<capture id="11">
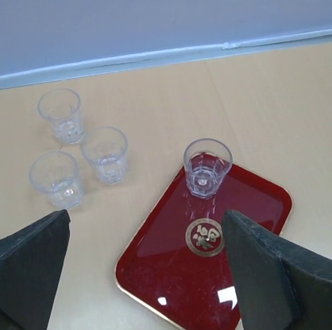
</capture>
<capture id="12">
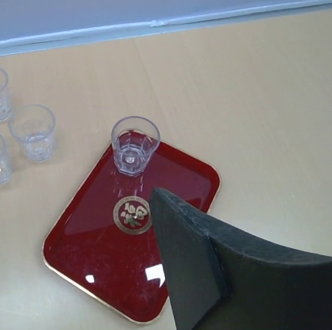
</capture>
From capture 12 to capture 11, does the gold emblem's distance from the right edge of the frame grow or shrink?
shrink
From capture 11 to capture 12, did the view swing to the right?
yes
